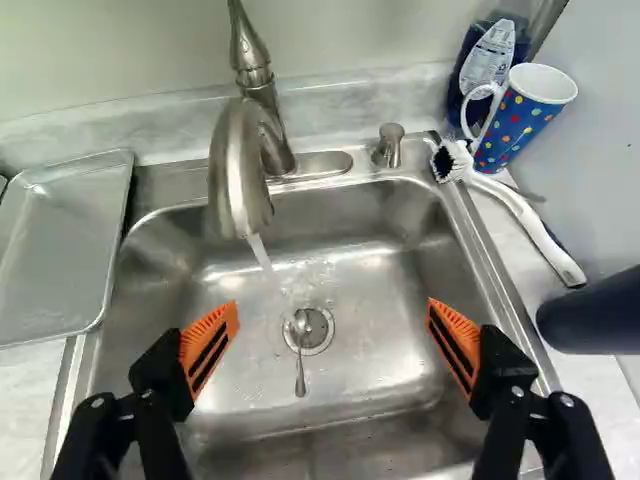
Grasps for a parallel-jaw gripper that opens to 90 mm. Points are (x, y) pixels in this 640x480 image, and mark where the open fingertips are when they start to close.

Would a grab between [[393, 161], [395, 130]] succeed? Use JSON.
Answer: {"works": true}

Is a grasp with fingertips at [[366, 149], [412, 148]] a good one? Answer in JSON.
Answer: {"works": true}

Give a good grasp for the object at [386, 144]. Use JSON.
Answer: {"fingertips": [[374, 140], [404, 149]]}

